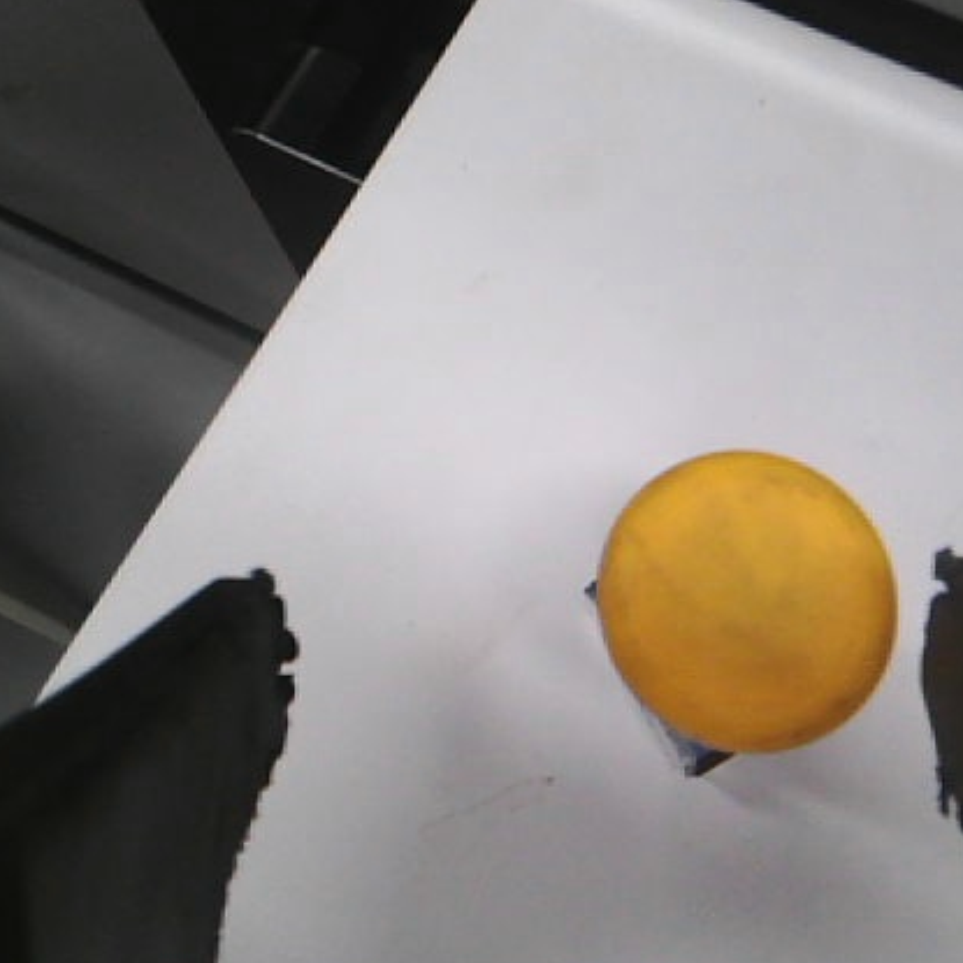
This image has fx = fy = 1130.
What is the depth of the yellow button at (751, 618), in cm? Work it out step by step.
Physical size ≈ 3.8 cm
Endpoints: (711, 454), (784, 747)
Size in the image = √((784 − 711)² + (747 − 454)²) = 302 px
Distance from the camera = focal length × physical size / size in the image = 1130 × 3.8 / 302 = 14.2 cm
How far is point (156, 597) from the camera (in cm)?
21.5
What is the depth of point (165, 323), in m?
1.020
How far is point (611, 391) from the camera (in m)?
0.230
